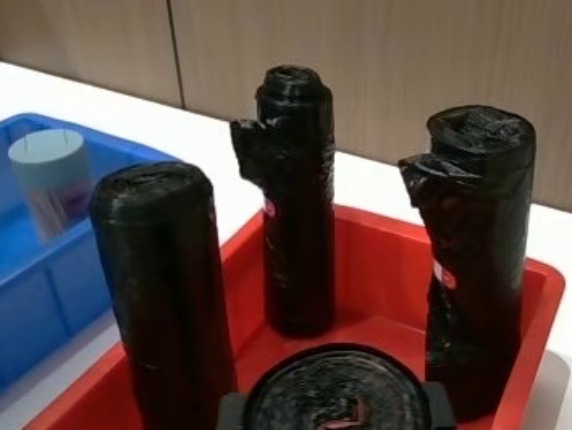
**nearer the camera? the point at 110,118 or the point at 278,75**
The point at 278,75 is nearer.

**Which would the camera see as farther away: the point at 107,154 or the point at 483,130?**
Looks like the point at 107,154.

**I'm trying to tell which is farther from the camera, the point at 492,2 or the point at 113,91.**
The point at 113,91, it's more distant.

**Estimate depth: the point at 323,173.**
333mm or so.

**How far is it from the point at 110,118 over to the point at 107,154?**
Straight line: 219mm.

